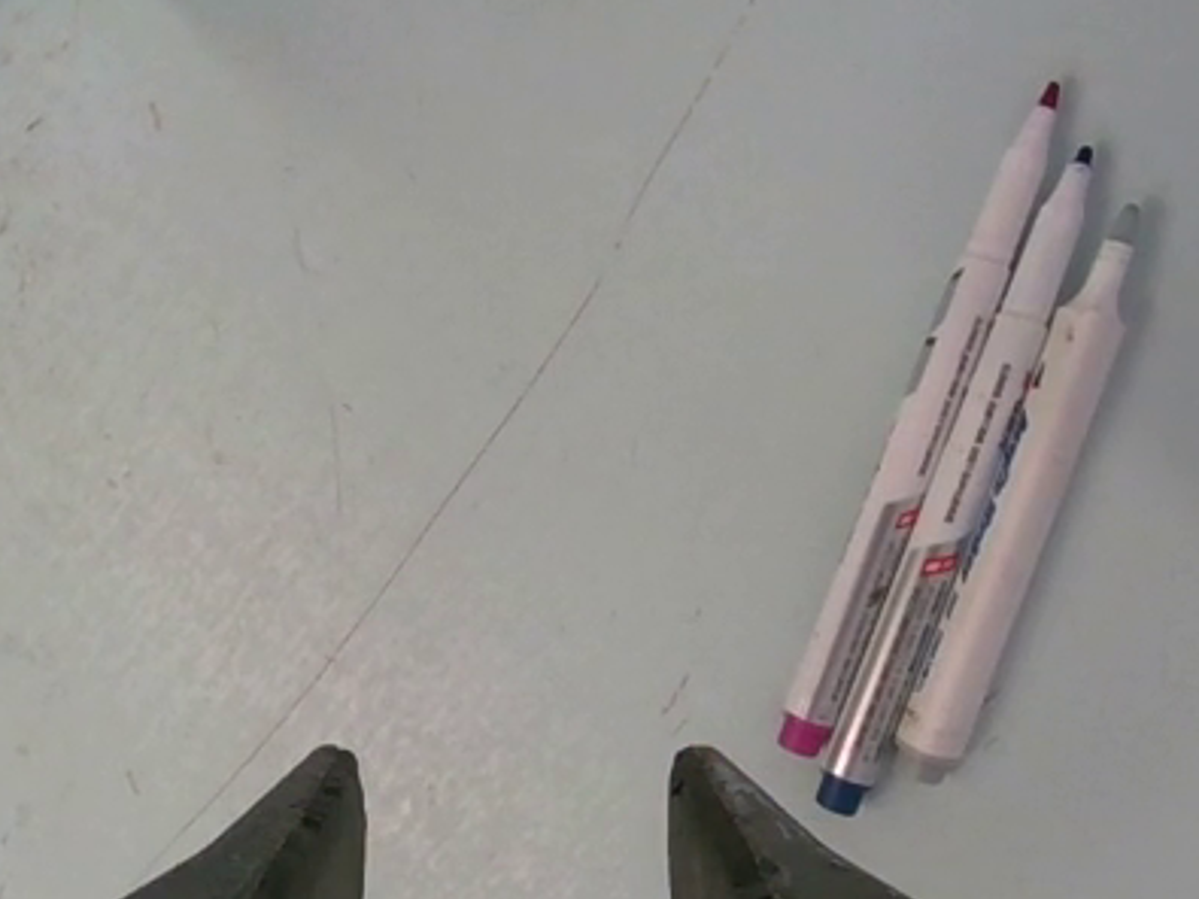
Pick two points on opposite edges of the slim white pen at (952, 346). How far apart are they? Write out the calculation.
Actual span ≈ 13.3 cm
Edge pixels: (797, 750), (1054, 84)
Span in the image = √((1054 − 797)² + (750 − 84)²) = 714 px
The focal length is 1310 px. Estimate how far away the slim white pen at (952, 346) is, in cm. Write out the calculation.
Distance from the camera = focal length × actual span / span in the image = 1310 × 13.3 / 714 = 24.4 cm
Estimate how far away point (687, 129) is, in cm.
26.7
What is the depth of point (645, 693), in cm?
28.0
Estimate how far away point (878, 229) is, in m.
0.255
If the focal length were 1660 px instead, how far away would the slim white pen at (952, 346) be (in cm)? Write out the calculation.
Distance from the camera = focal length × actual span / span in the image = 1660 × 13.3 / 714 = 30.9 cm
